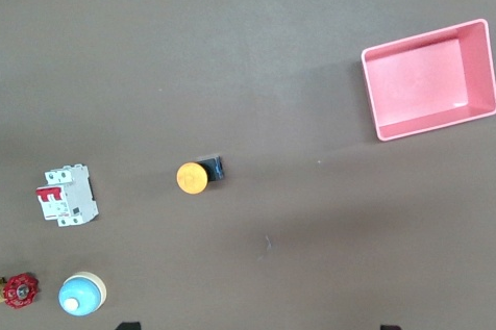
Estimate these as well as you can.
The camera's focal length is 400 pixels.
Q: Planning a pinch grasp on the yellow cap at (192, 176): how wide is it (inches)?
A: 1.5 in
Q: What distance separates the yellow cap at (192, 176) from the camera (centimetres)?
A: 48.8 cm
